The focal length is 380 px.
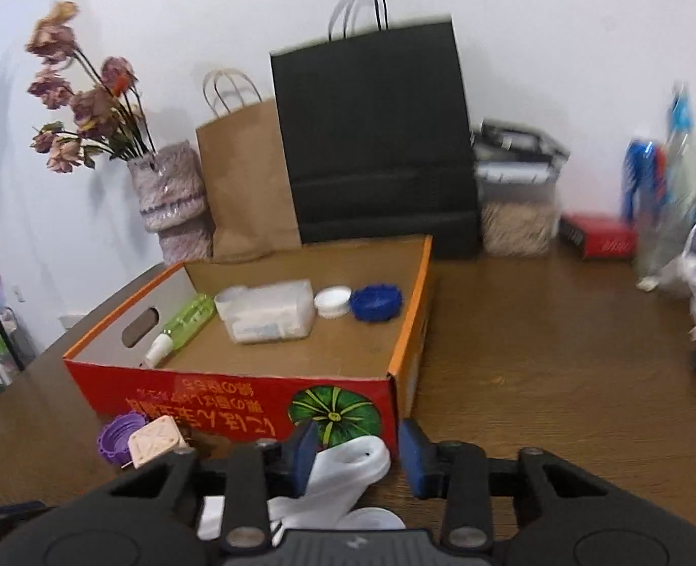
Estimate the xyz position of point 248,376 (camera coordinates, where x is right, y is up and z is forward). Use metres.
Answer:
(-0.059, -0.054, 0.214)

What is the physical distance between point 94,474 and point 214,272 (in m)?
0.29

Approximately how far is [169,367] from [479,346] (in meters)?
0.32

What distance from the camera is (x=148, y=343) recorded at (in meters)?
0.40

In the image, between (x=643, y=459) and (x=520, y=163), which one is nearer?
(x=643, y=459)

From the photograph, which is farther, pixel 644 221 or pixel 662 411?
pixel 644 221

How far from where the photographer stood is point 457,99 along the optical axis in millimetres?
404

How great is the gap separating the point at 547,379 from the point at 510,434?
0.215ft

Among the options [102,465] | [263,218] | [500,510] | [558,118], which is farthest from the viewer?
[263,218]

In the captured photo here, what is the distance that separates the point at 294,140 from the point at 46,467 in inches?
19.60

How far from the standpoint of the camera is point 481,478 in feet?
0.23

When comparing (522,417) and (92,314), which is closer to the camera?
(522,417)

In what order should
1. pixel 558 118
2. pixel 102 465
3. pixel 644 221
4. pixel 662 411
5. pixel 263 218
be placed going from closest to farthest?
pixel 662 411 → pixel 102 465 → pixel 644 221 → pixel 558 118 → pixel 263 218

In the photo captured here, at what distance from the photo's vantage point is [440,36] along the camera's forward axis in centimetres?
37.4

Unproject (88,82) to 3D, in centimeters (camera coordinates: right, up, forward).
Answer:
(-58.3, 48.3, 62.0)

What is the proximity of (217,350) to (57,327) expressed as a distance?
1326 mm

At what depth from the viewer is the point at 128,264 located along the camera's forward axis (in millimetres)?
884

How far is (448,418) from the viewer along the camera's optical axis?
0.804ft

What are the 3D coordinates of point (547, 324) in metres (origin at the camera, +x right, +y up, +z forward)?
(0.189, -0.035, 0.324)

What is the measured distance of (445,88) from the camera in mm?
403

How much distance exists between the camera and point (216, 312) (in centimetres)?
46.7

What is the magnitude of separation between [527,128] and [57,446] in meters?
0.71

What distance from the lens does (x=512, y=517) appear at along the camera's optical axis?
0.522ft
